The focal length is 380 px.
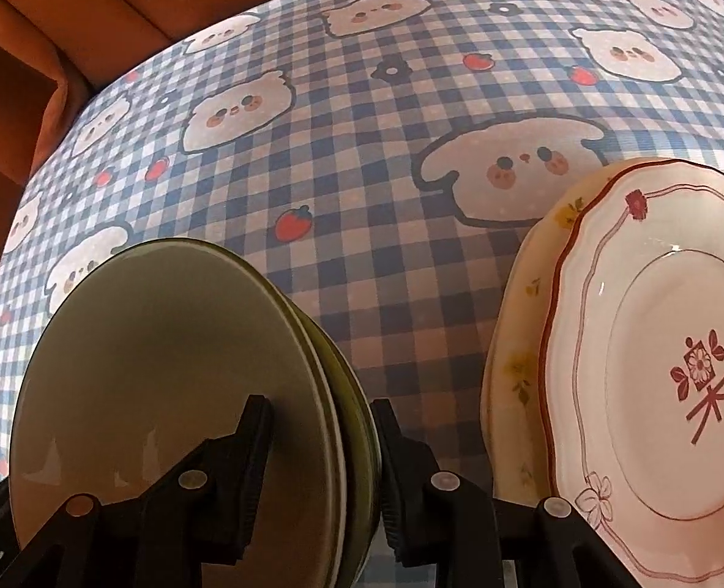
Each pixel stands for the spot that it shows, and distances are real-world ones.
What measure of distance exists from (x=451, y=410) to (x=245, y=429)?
0.096 meters

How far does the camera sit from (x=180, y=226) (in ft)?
0.746

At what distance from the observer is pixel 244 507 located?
64 millimetres

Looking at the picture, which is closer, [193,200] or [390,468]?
[390,468]

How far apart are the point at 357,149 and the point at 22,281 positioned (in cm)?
35.9

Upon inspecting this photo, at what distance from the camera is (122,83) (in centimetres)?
35.6

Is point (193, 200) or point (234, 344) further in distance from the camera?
point (193, 200)

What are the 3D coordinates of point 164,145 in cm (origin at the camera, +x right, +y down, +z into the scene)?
(-16.2, -12.8, 26.9)

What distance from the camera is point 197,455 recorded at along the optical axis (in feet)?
0.249

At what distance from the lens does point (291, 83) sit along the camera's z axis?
0.256 metres

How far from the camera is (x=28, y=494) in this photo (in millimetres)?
80

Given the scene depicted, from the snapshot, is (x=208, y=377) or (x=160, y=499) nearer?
(x=160, y=499)

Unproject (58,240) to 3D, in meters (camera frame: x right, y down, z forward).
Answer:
(-0.287, -0.057, 0.272)

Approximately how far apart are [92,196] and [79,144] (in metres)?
0.139

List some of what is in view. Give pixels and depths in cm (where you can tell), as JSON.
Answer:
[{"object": "patterned pink plate", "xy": [689, 379]}, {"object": "floral plate", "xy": [518, 372], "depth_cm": 11.2}]

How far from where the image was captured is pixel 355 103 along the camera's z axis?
230 mm

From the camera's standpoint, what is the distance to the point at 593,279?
110 mm

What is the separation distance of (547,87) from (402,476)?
0.813 feet
